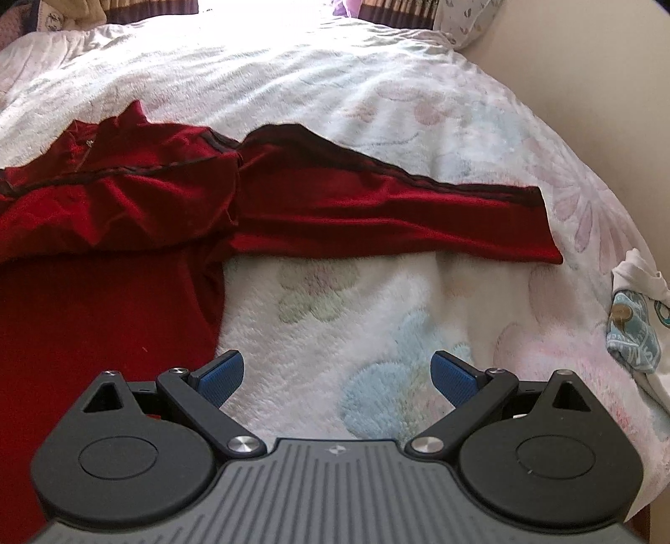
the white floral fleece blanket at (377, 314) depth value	213 mm
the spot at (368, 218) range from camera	248 mm
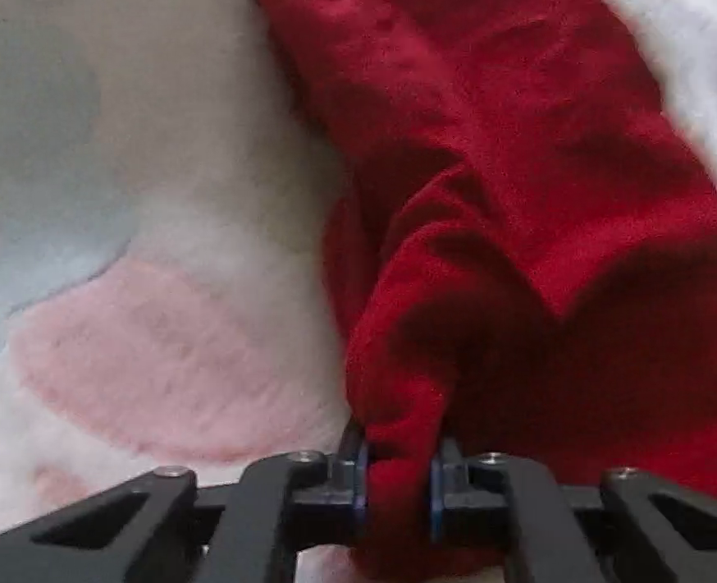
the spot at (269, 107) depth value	194 mm
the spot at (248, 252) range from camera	168 mm
